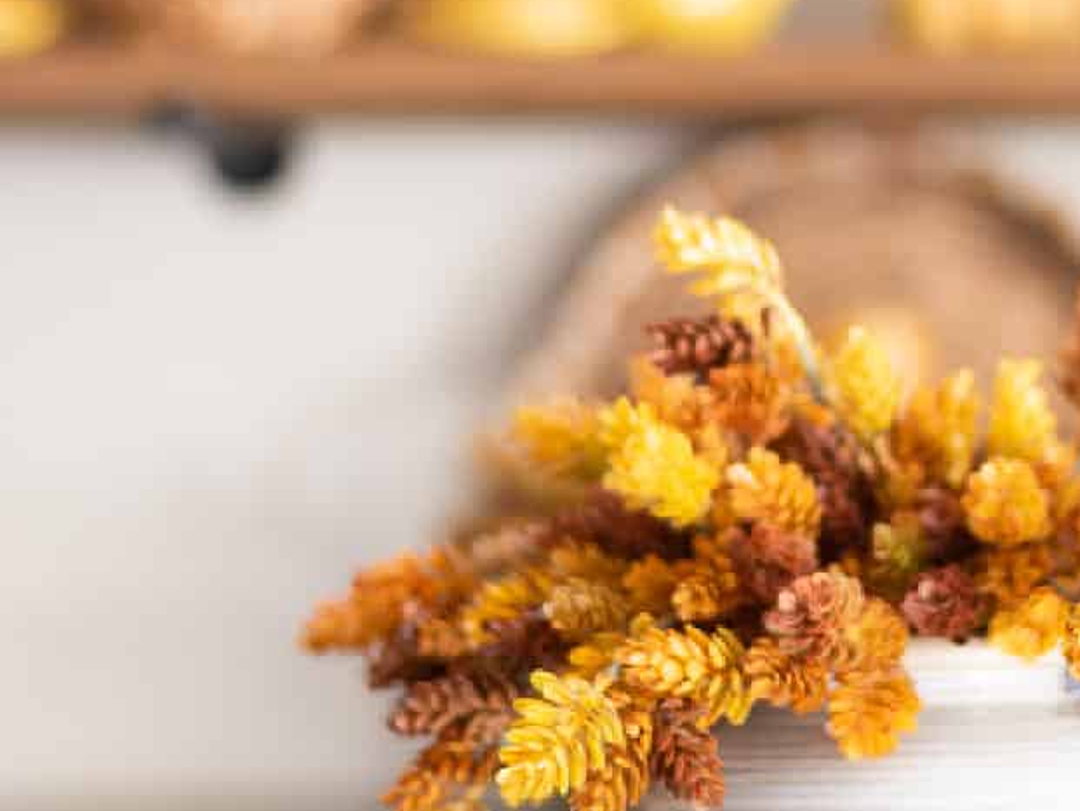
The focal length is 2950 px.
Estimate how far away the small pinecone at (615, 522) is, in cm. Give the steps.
Edges: (555, 506), (691, 553)
Real size ≈ 4.6 cm
Size in pixels = √((691 - 555)² + (553 - 506)²) = 144 px
Depth = focal length × real size / size in pixels = 2950 × 4.6 / 144 = 94.2 cm
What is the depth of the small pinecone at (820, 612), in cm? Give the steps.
Edges: (763, 617), (861, 617)
Real size ≈ 2.9 cm
Size in pixels = 861 - 763 = 98 px
Depth = focal length × real size / size in pixels = 2950 × 2.9 / 98 = 87.3 cm
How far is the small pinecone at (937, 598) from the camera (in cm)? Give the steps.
Edges: (901, 603), (981, 603)
Real size ≈ 2.4 cm
Size in pixels = 981 - 901 = 80 px
Depth = focal length × real size / size in pixels = 2950 × 2.4 / 80 = 88.5 cm
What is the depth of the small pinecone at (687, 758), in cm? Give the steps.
Edges: (687, 707), (687, 803)
Real size ≈ 2.9 cm
Size in pixels = 803 - 707 = 96 px
Depth = focal length × real size / size in pixels = 2950 × 2.9 / 96 = 89.1 cm
